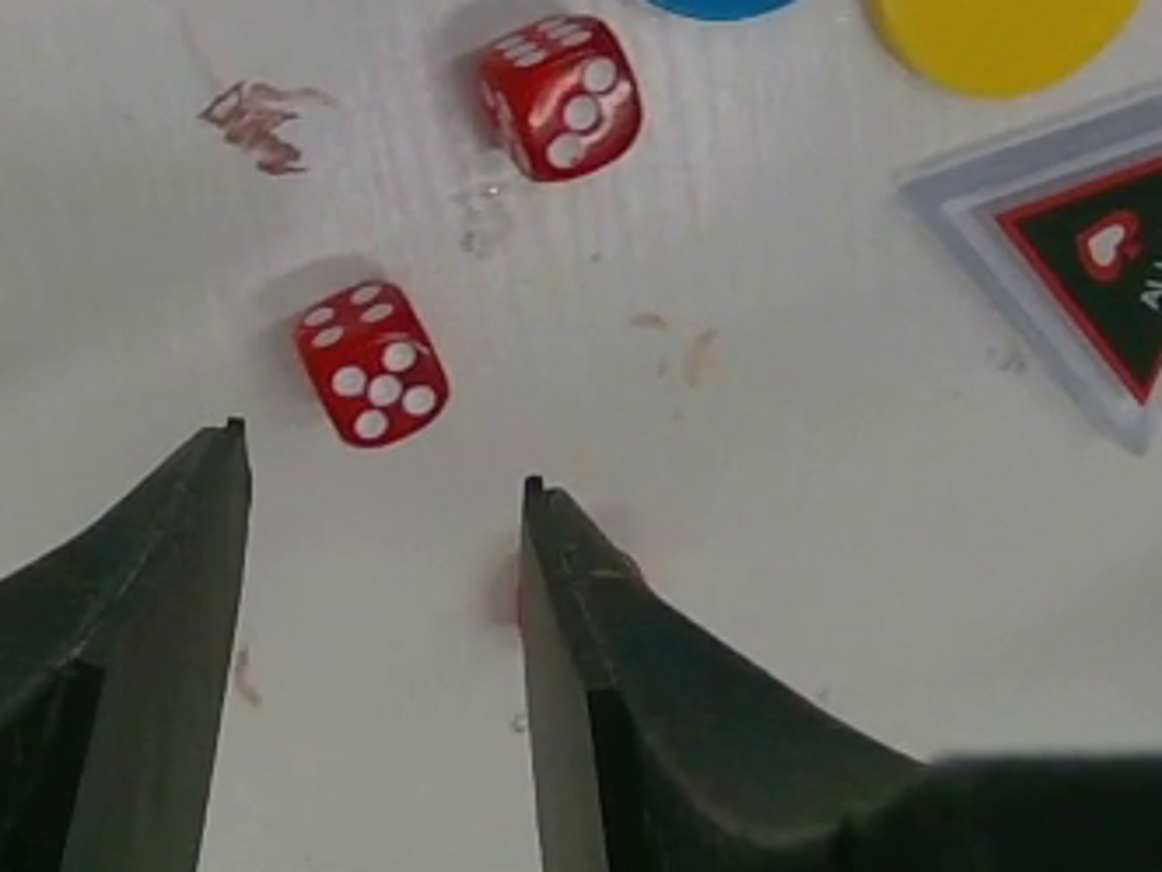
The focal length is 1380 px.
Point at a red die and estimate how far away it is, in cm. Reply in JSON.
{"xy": [558, 85], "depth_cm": 18.0}
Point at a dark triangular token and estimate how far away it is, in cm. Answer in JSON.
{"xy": [1104, 222], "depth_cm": 22.2}
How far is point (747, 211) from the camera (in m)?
0.214
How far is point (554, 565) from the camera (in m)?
0.122
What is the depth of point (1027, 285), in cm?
22.3
